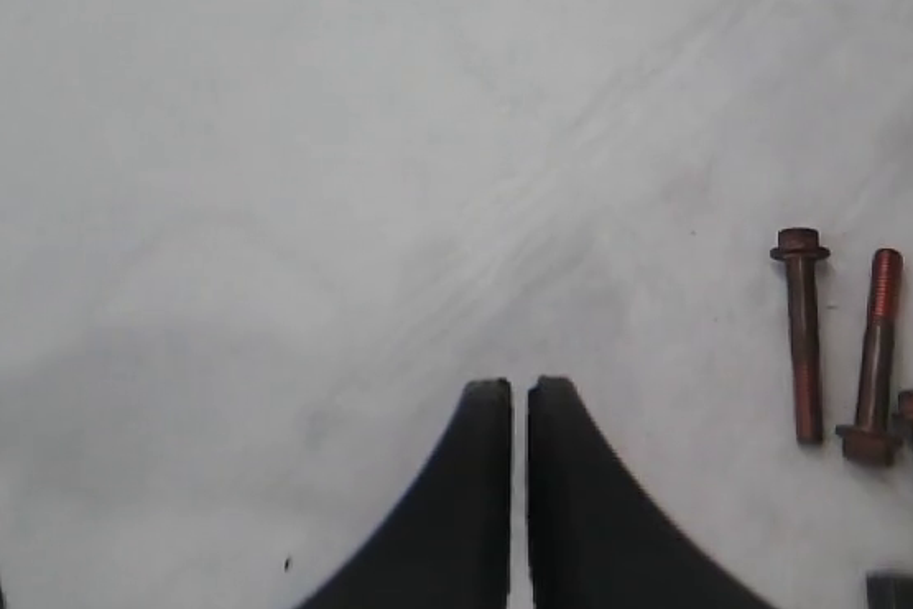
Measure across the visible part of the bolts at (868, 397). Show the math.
True size ≈ 6.4 cm
Opposite edges: (867, 464), (870, 275)
Size in the image = √((870 − 867)² + (464 − 275)²) = 189 px
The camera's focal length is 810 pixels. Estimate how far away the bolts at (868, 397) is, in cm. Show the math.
Depth = focal length × true size / size in the image = 810 × 6.4 / 189 = 27.4 cm
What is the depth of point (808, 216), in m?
0.31
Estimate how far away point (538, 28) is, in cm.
38.3
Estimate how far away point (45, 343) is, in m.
0.40
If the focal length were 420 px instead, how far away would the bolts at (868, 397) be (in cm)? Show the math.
Depth = focal length × true size / size in the image = 420 × 6.4 / 189 = 14.2 cm
